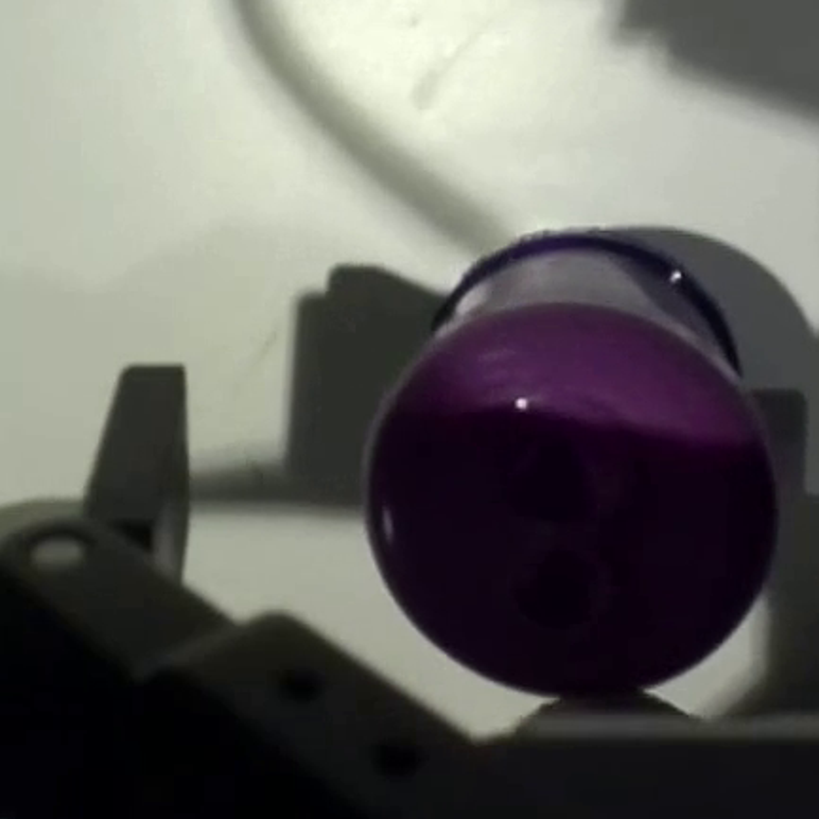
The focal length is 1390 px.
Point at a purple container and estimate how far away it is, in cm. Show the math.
Location: (568, 473)
Edge pixels: (365, 464), (770, 464)
Size in the image = 770 - 365 = 405 px
Physical size ≈ 4.3 cm
Depth = focal length · physical size / size in the image = 1390 · 4.3 / 405 = 14.8 cm
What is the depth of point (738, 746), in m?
0.095
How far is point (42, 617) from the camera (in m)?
0.107
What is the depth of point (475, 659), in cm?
15.5
